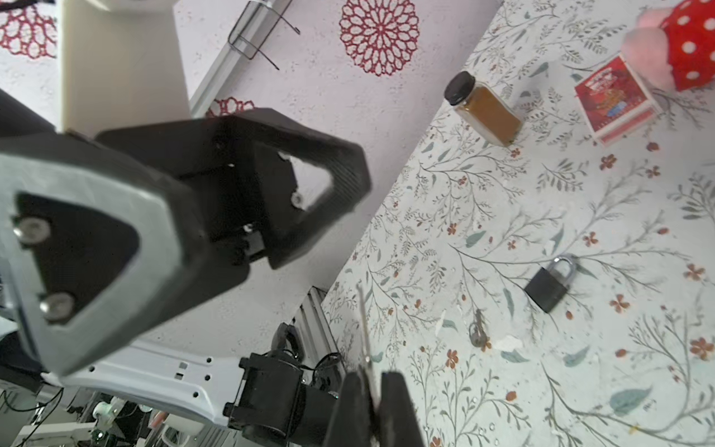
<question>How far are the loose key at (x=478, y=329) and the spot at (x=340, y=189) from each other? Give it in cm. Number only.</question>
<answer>32.7</answer>
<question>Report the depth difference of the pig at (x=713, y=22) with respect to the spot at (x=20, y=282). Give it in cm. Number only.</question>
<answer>15.0</answer>
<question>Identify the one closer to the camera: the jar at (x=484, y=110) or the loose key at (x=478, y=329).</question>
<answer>loose key</answer>
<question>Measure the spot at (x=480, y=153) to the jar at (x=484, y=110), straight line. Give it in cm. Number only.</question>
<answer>8.4</answer>
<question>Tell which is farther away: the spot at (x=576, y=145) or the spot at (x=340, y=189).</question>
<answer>spot at (x=576, y=145)</answer>
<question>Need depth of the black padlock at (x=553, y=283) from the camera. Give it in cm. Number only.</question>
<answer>34.3</answer>
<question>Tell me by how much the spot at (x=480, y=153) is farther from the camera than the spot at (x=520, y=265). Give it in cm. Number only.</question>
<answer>14.1</answer>
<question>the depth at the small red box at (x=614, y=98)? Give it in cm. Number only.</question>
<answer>35.7</answer>
